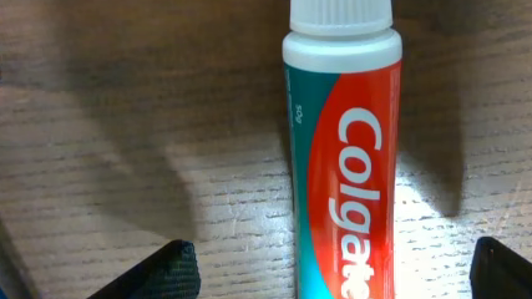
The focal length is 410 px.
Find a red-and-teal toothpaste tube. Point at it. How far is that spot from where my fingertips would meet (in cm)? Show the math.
Where the fingertips would meet: at (320, 259), depth ≈ 9.5 cm
Red-and-teal toothpaste tube: at (342, 46), depth ≈ 6.7 cm
Ahead = object depth − fingertip depth = 6.7 − 9.5 = -2.8 cm
Right of the fingertips ≈ 0.4 cm
Down from the fingertips ≈ -4.5 cm
Distance = √(ahead² + right² + down²) = √((-2.8)² + 0.4² + (-4.5)²) = 5.3 cm
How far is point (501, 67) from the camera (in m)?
0.092
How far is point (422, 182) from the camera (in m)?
0.101
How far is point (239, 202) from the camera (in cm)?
10.0
